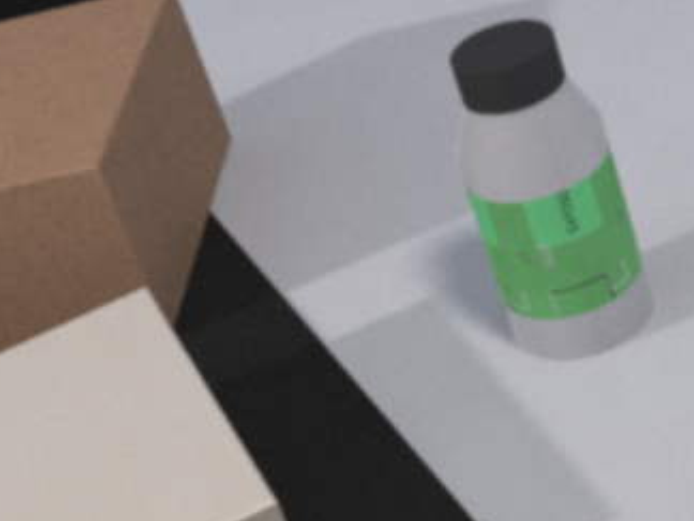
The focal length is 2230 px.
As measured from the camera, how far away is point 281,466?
0.643 meters

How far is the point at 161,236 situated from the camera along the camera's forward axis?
0.732 metres

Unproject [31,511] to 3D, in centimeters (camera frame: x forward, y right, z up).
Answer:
(58.6, -8.2, -6.5)

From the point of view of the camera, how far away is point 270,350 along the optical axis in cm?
69.7

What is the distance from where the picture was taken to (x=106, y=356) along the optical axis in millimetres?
641

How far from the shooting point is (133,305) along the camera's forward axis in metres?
0.661

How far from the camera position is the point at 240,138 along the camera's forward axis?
0.831 m

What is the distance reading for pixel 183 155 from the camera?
0.770m

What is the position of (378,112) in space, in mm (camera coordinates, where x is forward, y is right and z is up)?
(815, 11, 54)

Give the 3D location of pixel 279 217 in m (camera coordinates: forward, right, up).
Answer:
(0.770, -0.023, 0.015)

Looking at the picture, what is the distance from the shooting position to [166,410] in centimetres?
60.7

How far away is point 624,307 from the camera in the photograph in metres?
0.640
